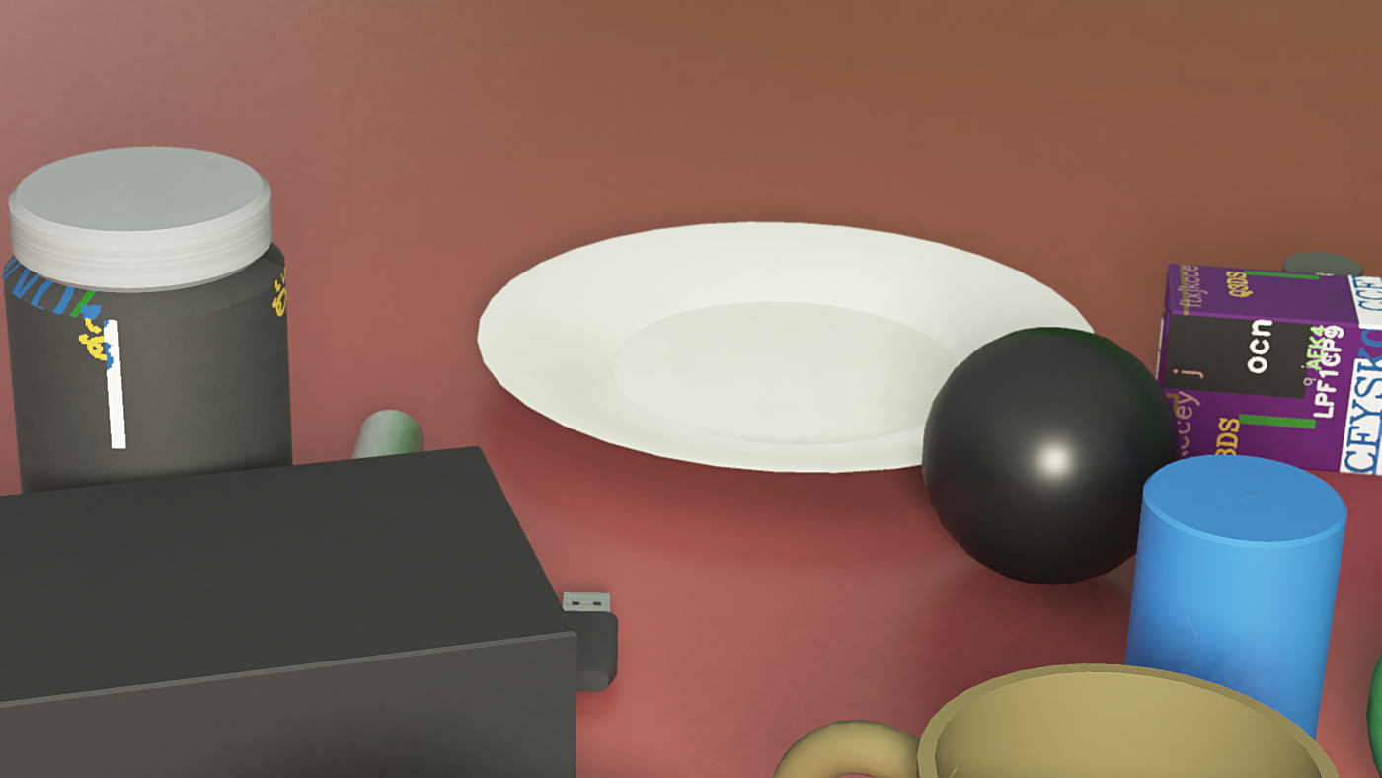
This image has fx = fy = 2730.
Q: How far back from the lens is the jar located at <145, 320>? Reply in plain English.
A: About 62.2 centimetres.
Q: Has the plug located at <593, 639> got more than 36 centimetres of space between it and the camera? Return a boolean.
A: True
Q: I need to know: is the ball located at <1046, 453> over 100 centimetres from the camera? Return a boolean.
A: False
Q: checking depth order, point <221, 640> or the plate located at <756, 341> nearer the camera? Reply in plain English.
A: Going with point <221, 640>.
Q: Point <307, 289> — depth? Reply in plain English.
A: The camera is 87.3 centimetres from point <307, 289>.
